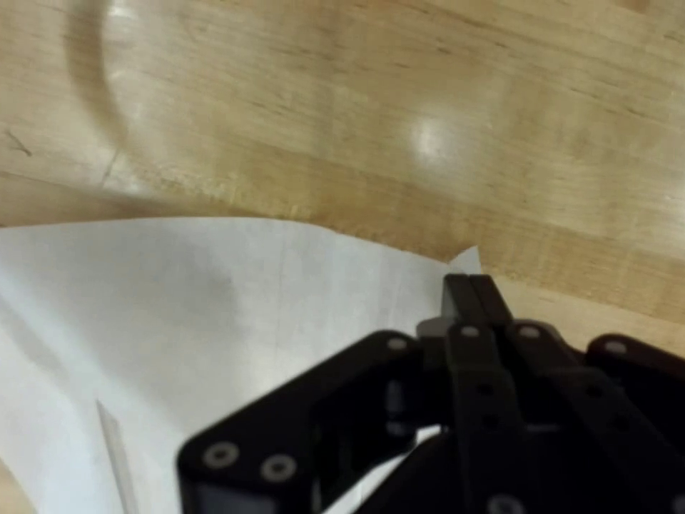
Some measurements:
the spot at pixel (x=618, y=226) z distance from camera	19.8 centimeters
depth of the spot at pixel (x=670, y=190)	19.4 centimeters
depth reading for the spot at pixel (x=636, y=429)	8.5 centimeters
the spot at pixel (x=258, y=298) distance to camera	20.7 centimeters
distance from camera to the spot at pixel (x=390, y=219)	19.8 centimeters
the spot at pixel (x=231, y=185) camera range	19.4 centimeters
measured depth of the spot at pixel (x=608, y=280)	20.5 centimeters
